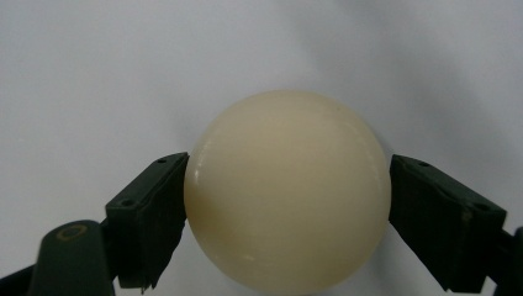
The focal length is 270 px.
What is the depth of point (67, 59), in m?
0.118
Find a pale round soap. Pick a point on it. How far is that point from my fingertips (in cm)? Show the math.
Where the fingertips would meet: pixel (282, 163), depth ≈ 11.2 cm
Pale round soap: pixel (288, 180), depth ≈ 7.5 cm
Ahead = object depth − fingertip depth = 7.5 − 11.2 = -3.7 cm
Right of the fingertips ≈ -0.1 cm
Down from the fingertips ≈ 0.3 cm
Distance = √(ahead² + right² + down²) = √((-3.7)² + (-0.1)² + 0.3²) = 3.7 cm
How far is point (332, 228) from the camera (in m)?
0.074
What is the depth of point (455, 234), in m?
0.065
